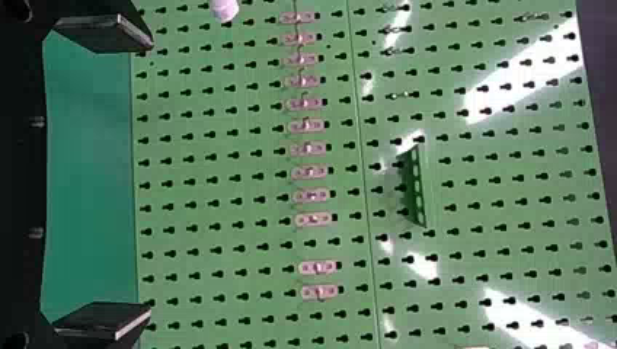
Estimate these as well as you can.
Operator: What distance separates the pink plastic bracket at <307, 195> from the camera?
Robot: 26.1 in
